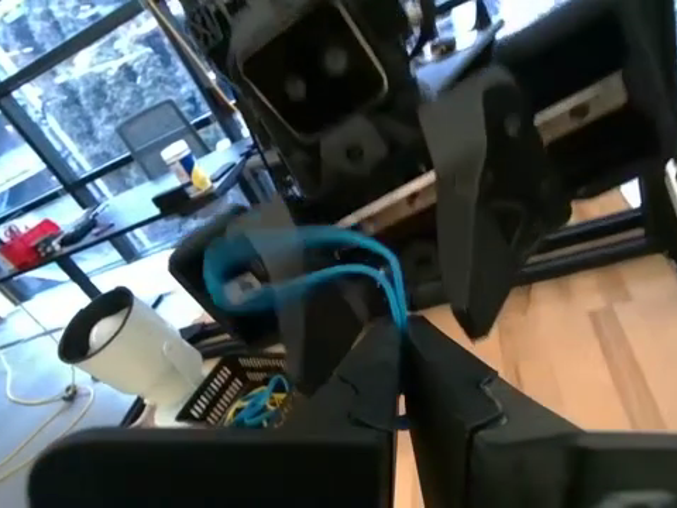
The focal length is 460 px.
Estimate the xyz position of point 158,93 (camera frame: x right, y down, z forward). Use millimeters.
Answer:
(-1284, -1146, 3310)

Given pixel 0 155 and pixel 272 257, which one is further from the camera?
pixel 0 155

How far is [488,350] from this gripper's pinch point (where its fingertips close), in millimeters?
423

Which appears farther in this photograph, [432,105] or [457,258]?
[432,105]

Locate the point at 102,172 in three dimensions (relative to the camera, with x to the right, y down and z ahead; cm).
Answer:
(-186.3, -64.0, 366.1)

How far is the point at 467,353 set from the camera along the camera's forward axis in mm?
83

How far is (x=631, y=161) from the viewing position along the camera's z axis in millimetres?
153

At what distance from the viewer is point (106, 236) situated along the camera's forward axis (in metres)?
2.175

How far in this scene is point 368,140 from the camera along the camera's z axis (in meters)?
0.174

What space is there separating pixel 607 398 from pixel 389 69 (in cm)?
36.7

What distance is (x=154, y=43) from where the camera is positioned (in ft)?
10.276

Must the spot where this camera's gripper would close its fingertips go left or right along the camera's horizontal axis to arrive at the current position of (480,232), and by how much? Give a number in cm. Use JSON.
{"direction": "right", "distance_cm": 2.1}

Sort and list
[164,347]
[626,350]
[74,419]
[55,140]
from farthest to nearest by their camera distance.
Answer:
[55,140] → [74,419] → [164,347] → [626,350]

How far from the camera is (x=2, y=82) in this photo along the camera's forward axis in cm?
339.5

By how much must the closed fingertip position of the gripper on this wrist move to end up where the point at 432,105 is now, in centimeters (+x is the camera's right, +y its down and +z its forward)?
(1.5, -6.7, 3.3)

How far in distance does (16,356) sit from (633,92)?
4.463 meters

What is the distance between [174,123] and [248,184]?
4.206ft

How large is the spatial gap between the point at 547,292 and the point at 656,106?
422mm

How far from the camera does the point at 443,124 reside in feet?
0.454

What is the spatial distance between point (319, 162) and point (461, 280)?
9.8cm

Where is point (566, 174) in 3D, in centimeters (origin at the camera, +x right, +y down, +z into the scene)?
(8.3, -2.9, 16.3)

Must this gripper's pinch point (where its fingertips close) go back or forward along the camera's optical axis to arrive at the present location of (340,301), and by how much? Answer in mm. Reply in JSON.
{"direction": "forward", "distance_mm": 43}

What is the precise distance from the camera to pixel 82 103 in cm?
340.8

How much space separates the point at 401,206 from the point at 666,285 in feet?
1.415

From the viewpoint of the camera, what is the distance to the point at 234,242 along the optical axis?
0.180 metres

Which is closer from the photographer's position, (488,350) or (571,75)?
(571,75)

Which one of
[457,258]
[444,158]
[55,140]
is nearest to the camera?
[457,258]
